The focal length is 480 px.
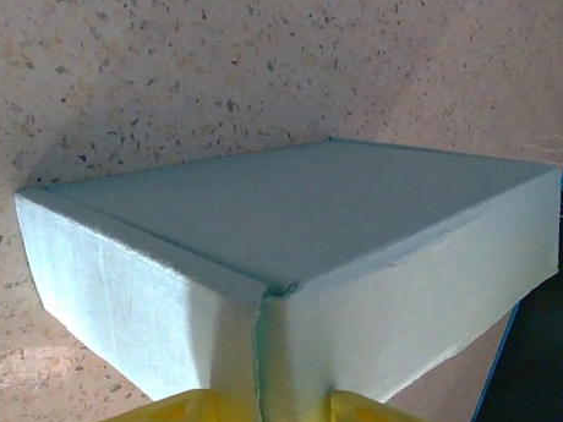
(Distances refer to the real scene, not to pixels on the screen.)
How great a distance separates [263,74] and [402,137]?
5.04 inches

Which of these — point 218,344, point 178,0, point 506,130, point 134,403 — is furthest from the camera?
point 506,130

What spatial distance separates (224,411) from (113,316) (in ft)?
0.135

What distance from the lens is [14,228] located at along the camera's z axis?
13.8cm

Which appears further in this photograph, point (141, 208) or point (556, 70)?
point (556, 70)

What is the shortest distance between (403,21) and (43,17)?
0.195m

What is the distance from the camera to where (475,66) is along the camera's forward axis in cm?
35.1

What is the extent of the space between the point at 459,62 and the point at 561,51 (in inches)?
9.29

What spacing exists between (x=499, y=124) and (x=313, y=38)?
0.264 meters

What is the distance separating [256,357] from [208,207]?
2.14 inches

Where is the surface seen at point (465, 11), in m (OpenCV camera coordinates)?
(0.118, -0.128, 0.317)

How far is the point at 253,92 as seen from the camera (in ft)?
0.648

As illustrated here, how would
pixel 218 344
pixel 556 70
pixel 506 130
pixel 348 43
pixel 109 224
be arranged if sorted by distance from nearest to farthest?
pixel 218 344
pixel 109 224
pixel 348 43
pixel 506 130
pixel 556 70

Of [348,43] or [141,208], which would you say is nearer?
[141,208]

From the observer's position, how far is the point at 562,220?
2.253ft

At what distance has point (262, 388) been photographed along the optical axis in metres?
0.081

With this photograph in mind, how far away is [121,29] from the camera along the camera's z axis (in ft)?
0.491

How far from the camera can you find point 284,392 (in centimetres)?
8.1

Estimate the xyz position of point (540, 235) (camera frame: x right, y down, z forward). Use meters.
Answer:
(0.087, 0.008, 0.164)

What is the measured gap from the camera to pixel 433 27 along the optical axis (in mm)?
293

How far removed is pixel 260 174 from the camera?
0.163m

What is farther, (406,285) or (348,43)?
(348,43)

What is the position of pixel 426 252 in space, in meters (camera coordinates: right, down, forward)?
(0.032, 0.009, 0.107)
